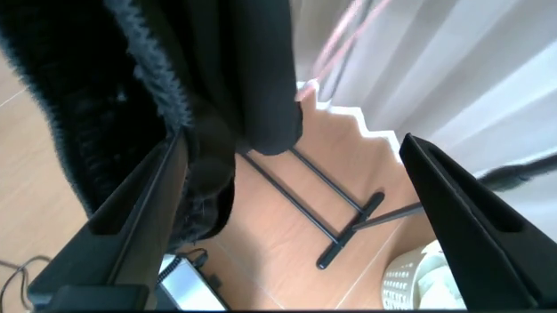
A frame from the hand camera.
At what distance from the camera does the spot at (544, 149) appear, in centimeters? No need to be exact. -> around 80 centimeters
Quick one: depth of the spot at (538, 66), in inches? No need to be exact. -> around 26 inches
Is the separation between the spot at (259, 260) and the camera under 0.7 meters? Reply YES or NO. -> NO
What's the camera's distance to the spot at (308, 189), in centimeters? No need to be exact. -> around 125 centimeters
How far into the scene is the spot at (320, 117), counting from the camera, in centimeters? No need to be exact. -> around 137 centimeters
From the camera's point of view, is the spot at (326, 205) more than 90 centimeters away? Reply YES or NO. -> YES
